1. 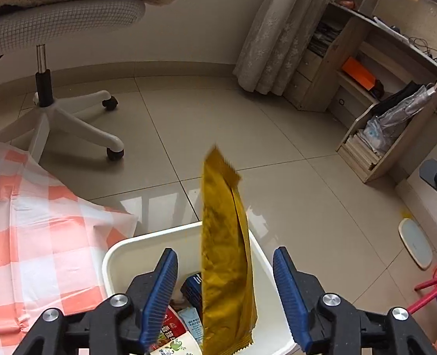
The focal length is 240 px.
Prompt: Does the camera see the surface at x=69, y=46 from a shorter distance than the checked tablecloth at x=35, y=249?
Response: no

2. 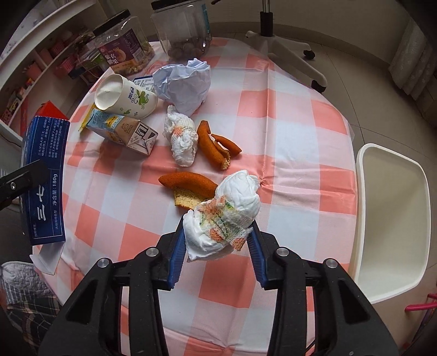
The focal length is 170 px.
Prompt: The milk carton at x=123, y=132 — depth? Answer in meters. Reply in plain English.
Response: About 0.168 m from the camera.

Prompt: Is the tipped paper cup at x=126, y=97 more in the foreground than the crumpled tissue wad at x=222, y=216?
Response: no

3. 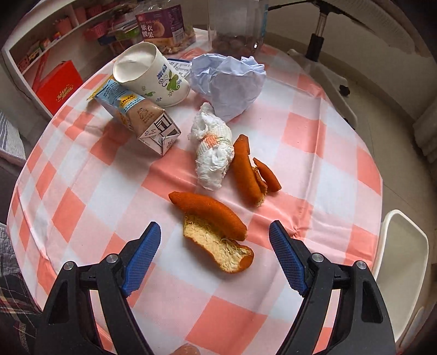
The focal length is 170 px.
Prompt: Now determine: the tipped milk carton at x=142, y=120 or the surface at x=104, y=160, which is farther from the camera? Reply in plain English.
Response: The surface at x=104, y=160, it's more distant.

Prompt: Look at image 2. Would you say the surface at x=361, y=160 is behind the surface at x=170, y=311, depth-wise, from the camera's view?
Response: yes

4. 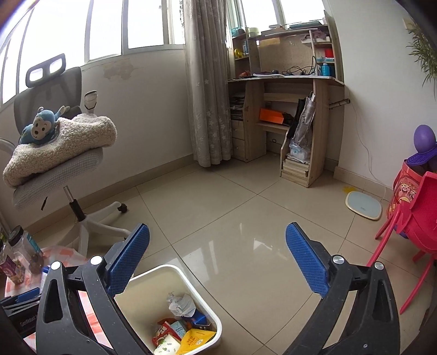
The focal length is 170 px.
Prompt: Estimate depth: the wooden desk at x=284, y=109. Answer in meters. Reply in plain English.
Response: 1.263 m from the camera.

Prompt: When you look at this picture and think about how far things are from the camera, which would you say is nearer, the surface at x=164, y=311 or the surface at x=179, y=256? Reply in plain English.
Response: The surface at x=164, y=311 is the nearer one.

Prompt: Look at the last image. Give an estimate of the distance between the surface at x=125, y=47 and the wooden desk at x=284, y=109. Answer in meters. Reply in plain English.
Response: Best guess: 1.391 m.

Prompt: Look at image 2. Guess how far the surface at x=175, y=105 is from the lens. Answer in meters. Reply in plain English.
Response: I'd say 0.195 m.

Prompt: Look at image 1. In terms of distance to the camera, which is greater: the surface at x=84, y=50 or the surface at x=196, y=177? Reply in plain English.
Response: The surface at x=84, y=50 is further.

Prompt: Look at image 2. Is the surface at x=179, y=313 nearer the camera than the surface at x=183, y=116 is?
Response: yes

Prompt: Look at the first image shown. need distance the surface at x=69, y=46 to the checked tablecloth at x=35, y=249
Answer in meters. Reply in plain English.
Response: Approximately 1.064 m.

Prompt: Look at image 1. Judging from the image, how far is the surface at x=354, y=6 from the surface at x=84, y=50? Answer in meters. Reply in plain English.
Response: I get 1.577 m.

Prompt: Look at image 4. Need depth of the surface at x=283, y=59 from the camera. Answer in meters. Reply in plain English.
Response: Around 1.110 m.

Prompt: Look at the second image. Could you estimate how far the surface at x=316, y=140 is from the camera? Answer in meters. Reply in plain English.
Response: Approximately 0.185 m.

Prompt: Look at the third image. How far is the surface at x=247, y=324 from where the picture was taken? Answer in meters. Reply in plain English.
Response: Roughly 0.104 m.

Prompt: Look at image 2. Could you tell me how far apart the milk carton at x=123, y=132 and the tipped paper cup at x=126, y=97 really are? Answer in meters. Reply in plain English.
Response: Around 0.050 m.

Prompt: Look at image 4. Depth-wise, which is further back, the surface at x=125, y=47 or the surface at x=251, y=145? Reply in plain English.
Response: That's the surface at x=251, y=145.

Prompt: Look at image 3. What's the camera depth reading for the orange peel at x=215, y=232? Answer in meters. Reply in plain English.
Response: It's 0.136 m away.

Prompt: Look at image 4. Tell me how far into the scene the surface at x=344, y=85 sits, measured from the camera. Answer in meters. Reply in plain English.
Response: Roughly 0.747 m.

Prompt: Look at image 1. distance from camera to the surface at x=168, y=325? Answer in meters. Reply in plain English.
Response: It's 0.388 m away.

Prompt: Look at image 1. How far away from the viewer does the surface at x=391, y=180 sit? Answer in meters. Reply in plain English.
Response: Roughly 1.187 m from the viewpoint.

